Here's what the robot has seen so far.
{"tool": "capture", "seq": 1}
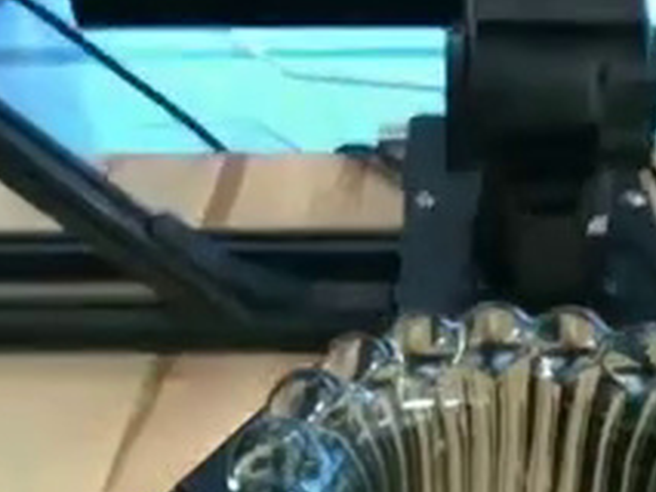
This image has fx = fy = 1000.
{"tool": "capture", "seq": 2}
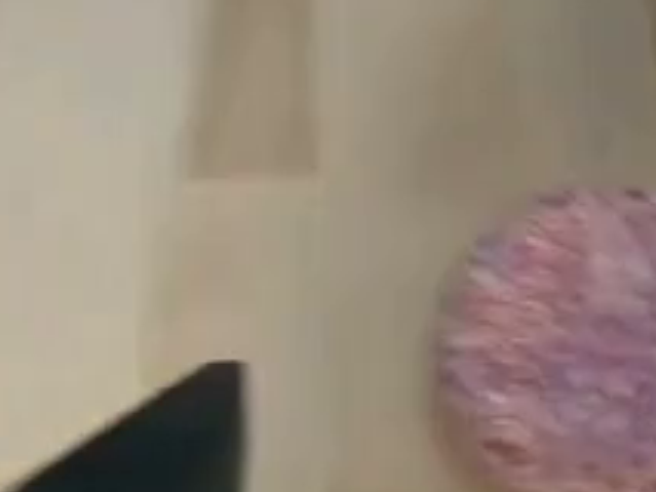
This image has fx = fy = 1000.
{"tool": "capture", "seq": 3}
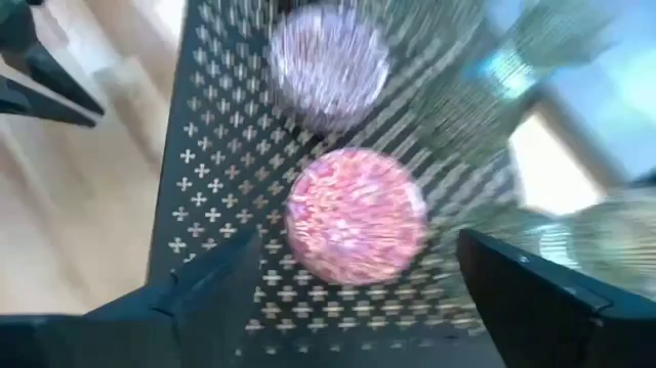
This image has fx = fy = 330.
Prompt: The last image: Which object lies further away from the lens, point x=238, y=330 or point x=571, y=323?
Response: point x=238, y=330

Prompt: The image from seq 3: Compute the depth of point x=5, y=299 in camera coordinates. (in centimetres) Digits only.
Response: 26.5

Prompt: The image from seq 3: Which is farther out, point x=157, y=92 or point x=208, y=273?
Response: point x=157, y=92

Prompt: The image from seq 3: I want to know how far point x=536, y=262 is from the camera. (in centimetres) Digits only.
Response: 7.9

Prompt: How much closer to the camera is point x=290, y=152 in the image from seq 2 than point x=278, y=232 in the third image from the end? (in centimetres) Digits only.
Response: 26.8

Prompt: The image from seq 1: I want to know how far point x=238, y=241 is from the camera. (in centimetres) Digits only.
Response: 49.6

